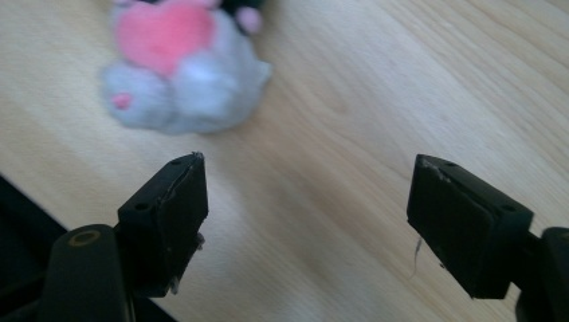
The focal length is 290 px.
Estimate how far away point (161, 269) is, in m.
0.067
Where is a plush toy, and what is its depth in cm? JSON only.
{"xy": [183, 87], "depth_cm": 9.1}
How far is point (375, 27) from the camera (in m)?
0.138
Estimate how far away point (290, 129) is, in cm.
14.1
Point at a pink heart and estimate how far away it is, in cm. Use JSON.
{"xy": [164, 30], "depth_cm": 9.0}
